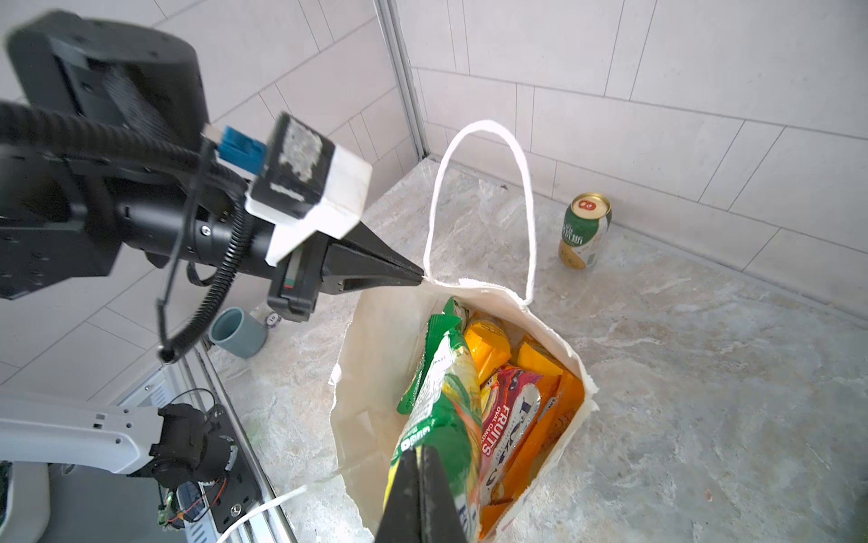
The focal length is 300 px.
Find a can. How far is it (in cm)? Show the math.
Position in the image: (589, 211)
Endpoints: (564, 222), (603, 237)
Size in the image = √((603 - 564)² + (237 - 222)²) = 42 px
Real size ≈ 6.3 cm
Distance = focal length × real size / size in the image = 300 × 6.3 / 42 = 45.0 cm
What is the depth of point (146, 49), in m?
0.156
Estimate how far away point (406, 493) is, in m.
0.074
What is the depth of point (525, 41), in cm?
50.5
